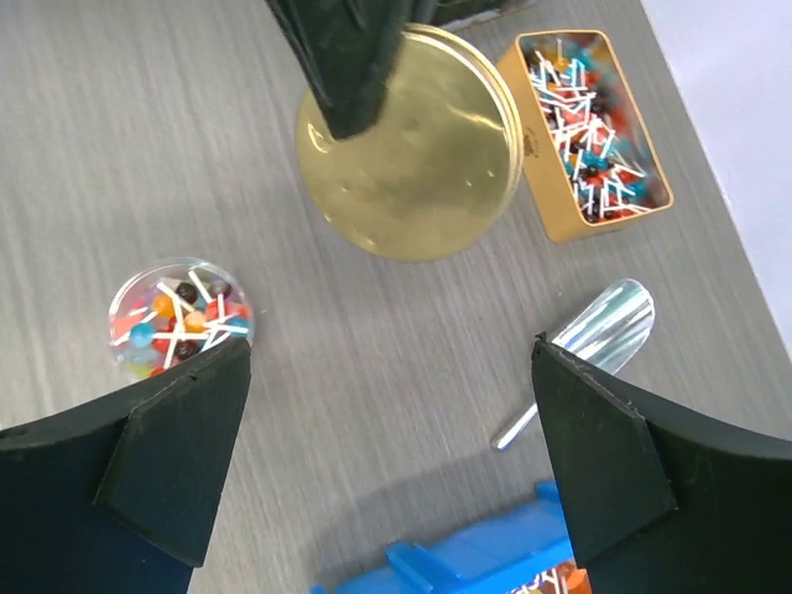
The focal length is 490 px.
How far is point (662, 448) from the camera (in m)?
0.077
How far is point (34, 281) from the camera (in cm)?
32.0
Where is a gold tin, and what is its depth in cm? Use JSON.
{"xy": [413, 188], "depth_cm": 17.7}
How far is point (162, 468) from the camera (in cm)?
9.5
